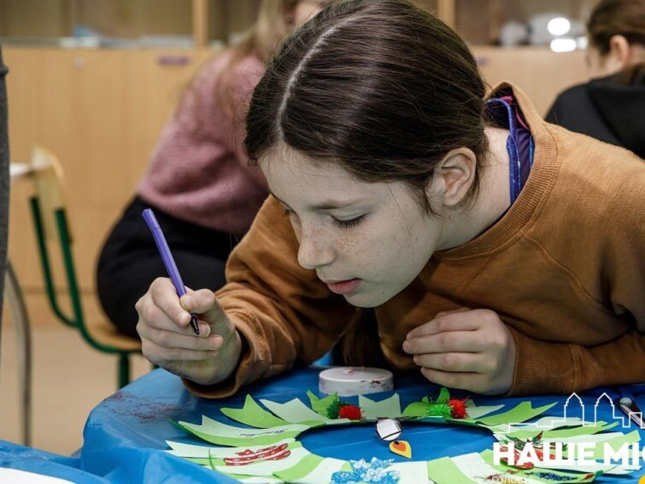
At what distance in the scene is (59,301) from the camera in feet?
13.3

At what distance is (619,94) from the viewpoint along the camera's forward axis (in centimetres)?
184

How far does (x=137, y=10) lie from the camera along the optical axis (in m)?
4.03

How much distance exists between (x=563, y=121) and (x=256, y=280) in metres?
0.94

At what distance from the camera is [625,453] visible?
80 cm

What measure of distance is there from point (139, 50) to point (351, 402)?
3004 mm

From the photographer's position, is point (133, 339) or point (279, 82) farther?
point (133, 339)

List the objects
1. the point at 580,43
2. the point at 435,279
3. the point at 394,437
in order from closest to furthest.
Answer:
1. the point at 394,437
2. the point at 435,279
3. the point at 580,43

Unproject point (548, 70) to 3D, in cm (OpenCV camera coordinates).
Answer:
(85, -65, 360)

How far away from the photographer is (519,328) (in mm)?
1102

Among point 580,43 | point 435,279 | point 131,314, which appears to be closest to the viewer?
point 435,279

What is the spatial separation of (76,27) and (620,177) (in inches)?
131

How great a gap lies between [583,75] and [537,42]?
0.81ft

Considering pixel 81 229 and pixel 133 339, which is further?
pixel 81 229

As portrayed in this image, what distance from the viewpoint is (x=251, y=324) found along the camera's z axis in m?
1.12

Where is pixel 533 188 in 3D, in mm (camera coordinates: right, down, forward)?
(225, -58, 1021)

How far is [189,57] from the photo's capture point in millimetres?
3743

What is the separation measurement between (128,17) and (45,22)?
0.35m

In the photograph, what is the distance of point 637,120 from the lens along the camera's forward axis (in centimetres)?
181

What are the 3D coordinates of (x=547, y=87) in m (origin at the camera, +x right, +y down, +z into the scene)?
(0.85, -0.58, 3.60)

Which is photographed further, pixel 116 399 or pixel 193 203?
pixel 193 203

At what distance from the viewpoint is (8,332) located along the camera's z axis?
3.91 m

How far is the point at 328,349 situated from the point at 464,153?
37 cm
